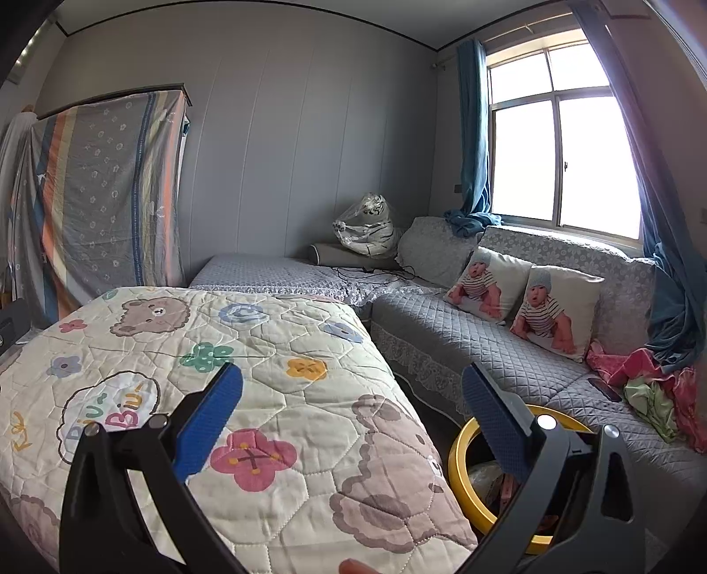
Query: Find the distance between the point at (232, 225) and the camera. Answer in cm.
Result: 196.5 centimetres
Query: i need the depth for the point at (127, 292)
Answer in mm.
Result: 570 millimetres
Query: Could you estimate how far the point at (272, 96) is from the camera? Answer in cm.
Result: 175.9 centimetres
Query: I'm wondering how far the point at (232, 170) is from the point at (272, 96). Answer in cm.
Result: 72.3 centimetres
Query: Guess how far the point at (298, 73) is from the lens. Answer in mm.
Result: 1766 millimetres
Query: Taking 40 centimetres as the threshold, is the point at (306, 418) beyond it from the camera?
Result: no
